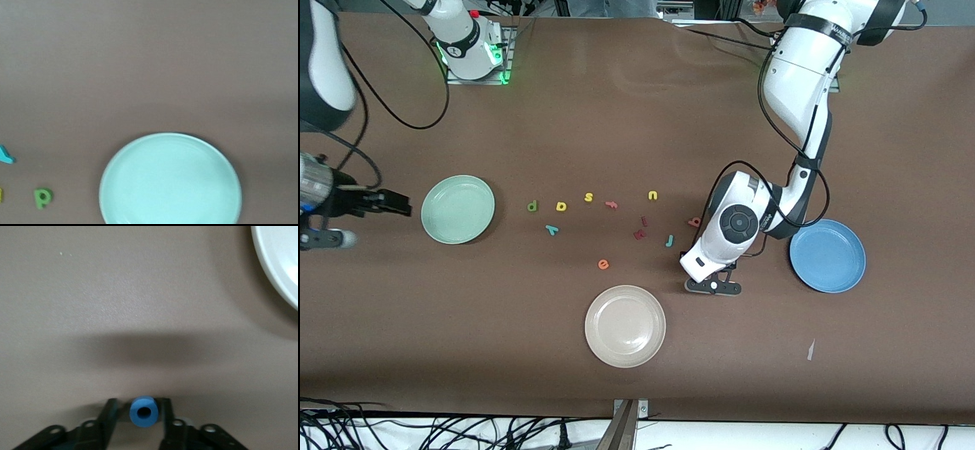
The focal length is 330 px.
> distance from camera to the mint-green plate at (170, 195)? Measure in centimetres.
47.9 centimetres
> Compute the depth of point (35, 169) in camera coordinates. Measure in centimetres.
49.5 centimetres
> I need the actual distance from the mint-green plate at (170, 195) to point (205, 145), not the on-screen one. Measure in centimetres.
9.9 centimetres
